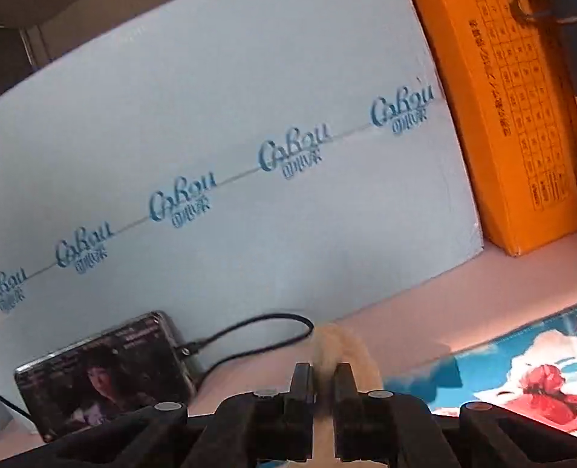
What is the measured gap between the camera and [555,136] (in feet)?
0.97

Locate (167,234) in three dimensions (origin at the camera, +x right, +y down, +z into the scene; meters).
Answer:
(-0.085, -0.001, 0.310)

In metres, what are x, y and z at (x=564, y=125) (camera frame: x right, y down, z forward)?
(0.208, -0.087, 0.292)

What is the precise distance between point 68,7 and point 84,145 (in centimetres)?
417.5

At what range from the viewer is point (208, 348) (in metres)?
0.33

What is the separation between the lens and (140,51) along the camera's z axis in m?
0.28

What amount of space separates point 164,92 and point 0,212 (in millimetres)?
155

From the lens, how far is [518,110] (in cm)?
29.0

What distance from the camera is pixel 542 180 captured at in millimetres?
303

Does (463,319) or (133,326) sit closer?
(463,319)

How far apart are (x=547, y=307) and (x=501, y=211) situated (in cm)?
8.9

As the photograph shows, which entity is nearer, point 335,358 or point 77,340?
point 335,358

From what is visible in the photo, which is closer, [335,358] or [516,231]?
[335,358]

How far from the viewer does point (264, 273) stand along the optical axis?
32.5cm

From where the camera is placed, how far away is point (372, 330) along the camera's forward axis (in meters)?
0.31

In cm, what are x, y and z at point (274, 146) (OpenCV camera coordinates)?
(-1.0, -6.0, 30.5)

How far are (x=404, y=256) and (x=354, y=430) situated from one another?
260mm

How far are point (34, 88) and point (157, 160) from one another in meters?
0.11

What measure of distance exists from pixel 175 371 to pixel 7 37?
4029 millimetres

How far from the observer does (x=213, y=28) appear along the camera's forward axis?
0.920ft

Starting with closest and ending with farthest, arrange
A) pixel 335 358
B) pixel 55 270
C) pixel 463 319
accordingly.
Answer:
pixel 335 358 → pixel 463 319 → pixel 55 270

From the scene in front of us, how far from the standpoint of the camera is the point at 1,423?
385 mm

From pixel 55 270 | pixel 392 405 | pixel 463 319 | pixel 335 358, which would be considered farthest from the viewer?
pixel 55 270
